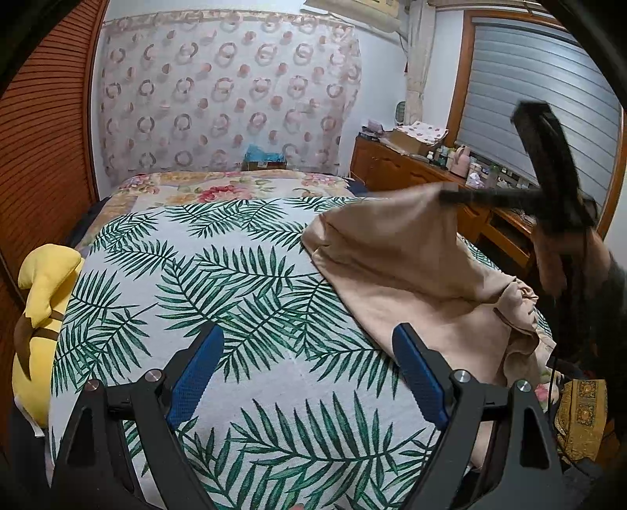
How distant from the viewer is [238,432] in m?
0.135

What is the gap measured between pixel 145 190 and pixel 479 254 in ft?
4.265

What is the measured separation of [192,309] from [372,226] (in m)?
0.208

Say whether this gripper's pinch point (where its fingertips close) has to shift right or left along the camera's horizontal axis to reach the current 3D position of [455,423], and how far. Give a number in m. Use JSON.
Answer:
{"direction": "right", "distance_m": 0.043}

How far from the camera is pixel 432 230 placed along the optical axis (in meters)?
0.233

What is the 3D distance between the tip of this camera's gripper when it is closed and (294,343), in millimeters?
82

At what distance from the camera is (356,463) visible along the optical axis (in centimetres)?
12.9

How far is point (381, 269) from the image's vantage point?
27.6 centimetres

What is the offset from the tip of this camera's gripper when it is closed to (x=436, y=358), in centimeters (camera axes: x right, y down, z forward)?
(5.2, 0.3, -4.9)

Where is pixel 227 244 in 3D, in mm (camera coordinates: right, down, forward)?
(-102, -25, 299)

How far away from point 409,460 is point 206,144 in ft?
7.081

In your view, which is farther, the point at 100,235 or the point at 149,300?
the point at 100,235

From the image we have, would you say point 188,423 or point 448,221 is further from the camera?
point 448,221

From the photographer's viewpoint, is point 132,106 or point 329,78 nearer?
point 132,106

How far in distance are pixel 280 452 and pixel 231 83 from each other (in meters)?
2.145

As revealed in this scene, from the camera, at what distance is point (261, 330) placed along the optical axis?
0.209 m

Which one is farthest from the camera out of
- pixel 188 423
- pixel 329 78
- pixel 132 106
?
pixel 329 78

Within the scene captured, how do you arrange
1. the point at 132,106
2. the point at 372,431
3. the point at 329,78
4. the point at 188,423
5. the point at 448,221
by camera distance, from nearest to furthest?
the point at 188,423
the point at 372,431
the point at 448,221
the point at 132,106
the point at 329,78

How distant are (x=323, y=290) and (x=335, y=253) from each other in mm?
55

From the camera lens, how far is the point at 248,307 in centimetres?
22.8

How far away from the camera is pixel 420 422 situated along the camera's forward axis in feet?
0.516

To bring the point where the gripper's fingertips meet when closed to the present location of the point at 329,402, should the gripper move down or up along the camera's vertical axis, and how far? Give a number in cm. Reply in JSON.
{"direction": "down", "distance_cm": 7.2}

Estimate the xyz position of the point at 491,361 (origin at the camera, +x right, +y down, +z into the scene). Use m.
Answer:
(0.201, 0.106, 0.192)

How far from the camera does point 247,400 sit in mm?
155

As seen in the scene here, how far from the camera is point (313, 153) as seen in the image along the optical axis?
2.074m

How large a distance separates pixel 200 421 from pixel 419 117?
2.460 meters

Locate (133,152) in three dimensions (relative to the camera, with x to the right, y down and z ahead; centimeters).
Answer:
(-144.3, -93.9, 147.6)
